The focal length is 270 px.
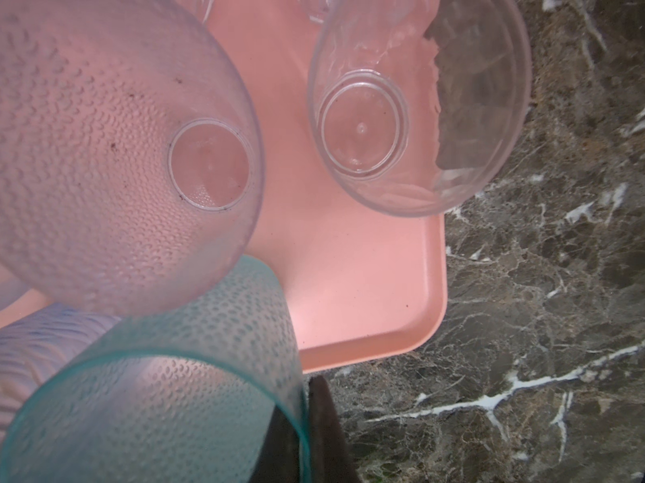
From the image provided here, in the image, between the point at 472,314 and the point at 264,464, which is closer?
the point at 264,464

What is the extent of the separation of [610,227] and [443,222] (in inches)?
5.26

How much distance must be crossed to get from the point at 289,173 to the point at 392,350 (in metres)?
0.13

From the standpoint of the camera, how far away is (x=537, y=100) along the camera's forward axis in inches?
7.02

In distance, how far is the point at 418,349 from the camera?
0.21 meters

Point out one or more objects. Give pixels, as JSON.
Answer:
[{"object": "frosted whitish dimpled tumbler", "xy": [86, 159]}]

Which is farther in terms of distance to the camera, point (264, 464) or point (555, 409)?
point (555, 409)

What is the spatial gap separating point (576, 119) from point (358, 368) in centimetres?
21.3

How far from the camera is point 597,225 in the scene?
205mm

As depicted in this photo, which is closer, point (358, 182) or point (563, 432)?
point (358, 182)

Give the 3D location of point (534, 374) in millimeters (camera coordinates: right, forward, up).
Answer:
(168, 229, -100)

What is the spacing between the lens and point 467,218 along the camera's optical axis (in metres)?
0.19

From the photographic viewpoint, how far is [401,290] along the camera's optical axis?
19.2 centimetres

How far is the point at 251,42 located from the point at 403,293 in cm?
17.2

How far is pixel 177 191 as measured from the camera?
153mm

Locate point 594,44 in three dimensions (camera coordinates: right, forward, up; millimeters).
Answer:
(165, 175, 113)

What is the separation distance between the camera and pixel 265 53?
0.483 ft

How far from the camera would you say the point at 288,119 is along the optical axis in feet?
0.51
